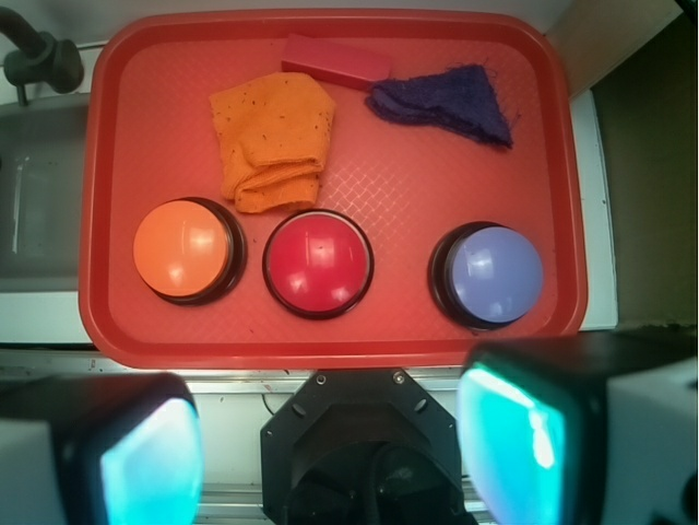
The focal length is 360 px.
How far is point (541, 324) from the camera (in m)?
0.295
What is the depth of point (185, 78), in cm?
31.5
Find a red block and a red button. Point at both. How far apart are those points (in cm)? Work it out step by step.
Red block: at (335, 61), depth ≈ 29.9 cm
Red button: at (319, 263), depth ≈ 27.2 cm
Gap in the image plane ≈ 17.1 cm
Depth gap = 29.9 - 27.2 = 2.7 cm
Straight-line distance = √(gap in the image plane² + depth gap²) = √(17.1² + 2.7²) = 17.3 cm
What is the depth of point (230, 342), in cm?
30.0
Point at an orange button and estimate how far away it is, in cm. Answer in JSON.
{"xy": [187, 249], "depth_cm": 27.1}
